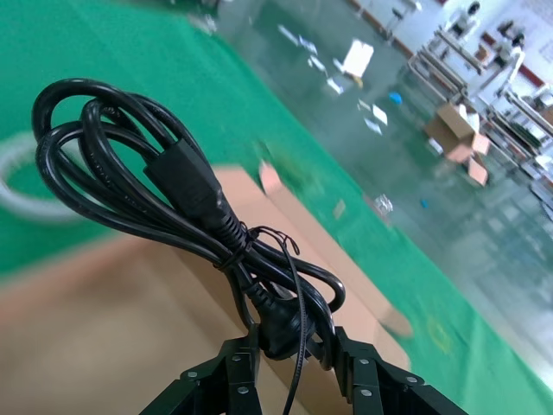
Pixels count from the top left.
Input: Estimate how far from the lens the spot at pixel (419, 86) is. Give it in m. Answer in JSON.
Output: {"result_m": 5.95}
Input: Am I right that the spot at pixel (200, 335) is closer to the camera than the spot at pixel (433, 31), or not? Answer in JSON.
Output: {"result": true}
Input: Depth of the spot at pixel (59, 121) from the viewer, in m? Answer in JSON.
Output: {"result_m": 0.37}
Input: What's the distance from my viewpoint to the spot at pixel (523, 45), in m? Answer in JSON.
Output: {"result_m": 5.84}
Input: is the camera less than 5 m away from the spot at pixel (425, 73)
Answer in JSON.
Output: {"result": false}
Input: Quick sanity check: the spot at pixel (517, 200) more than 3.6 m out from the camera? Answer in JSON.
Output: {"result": true}
